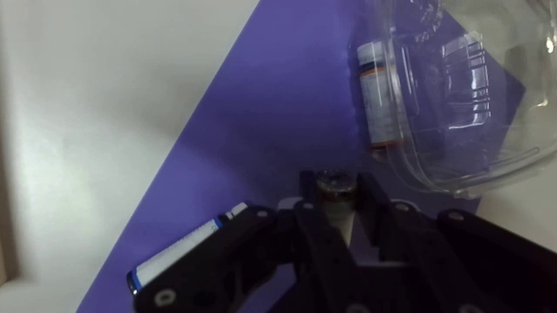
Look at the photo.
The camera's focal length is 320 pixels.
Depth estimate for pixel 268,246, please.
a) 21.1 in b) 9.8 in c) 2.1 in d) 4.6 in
d
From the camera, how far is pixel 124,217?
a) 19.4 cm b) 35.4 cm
a
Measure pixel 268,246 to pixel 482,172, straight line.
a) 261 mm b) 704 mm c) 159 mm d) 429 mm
a
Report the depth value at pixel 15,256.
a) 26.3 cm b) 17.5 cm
b
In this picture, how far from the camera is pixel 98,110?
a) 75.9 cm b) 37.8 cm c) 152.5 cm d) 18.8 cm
d
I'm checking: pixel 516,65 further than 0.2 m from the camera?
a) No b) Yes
b
